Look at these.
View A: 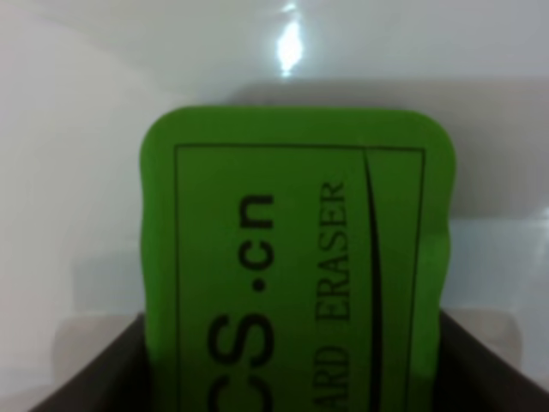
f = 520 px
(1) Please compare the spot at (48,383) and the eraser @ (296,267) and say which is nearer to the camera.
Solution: The eraser @ (296,267)
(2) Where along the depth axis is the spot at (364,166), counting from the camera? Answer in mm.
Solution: 83 millimeters
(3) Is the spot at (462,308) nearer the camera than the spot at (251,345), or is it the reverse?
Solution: The spot at (251,345)
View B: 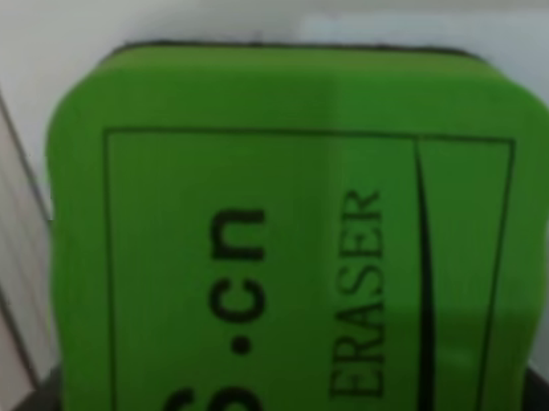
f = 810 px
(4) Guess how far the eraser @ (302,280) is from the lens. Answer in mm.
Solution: 86 millimeters
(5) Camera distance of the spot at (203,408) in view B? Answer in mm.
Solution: 90 millimeters
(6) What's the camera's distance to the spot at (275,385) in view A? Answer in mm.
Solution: 90 millimeters
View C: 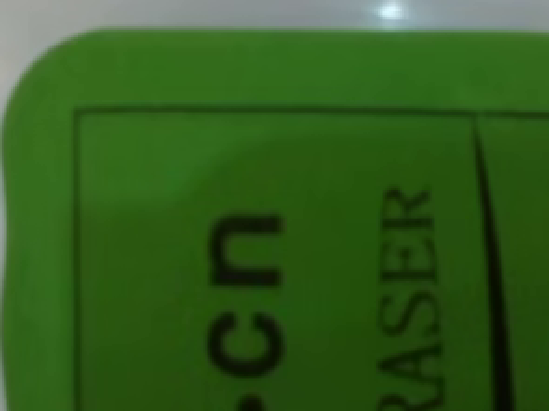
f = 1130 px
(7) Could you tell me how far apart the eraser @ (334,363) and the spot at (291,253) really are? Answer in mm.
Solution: 9 millimeters
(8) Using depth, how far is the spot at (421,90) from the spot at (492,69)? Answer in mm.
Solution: 6 millimeters
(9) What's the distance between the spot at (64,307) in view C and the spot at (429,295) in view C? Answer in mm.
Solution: 28 millimeters
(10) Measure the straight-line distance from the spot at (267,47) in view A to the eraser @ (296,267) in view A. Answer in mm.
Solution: 40 millimeters
